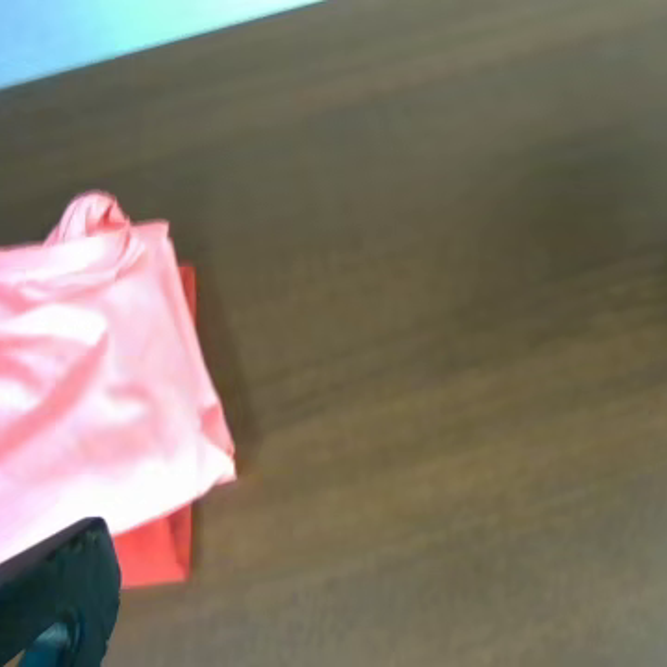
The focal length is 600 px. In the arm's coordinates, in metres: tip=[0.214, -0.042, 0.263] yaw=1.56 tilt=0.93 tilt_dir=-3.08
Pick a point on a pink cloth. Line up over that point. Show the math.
Pink cloth: at (54, 425)
Where the gripper would land: (455, 613)
Error right in the image ≈ -0.216 m
Error up in the image ≈ 0.090 m
Image right, in the arm's axes = (cos(yaw), sin(yaw)) = (cos(1.56), sin(1.56)) = (0.011, 1.000)
Image up, in the arm's axes = (-sin(yaw), cos(yaw)) = (-1.000, 0.011)
Move = error right × image right + error up × image up = -0.216 × (0.011, 1.000) + 0.090 × (-1.000, 0.011) = (-0.092, -0.215) m
Goal = tip + move = (0.214, -0.042) + (-0.092, -0.215) = (0.122, -0.257) m
Distance to move = √((-0.092)² + (-0.215)²) = 0.234 m
Lined up to begin with (within 0.02 m)? 0.234 ≥ 0.02, so no
